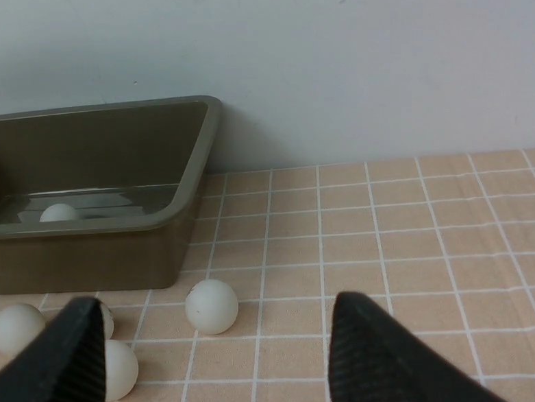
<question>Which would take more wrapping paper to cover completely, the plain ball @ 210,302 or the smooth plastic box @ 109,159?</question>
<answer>the smooth plastic box</answer>
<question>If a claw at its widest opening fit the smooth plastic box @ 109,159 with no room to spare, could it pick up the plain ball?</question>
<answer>yes</answer>
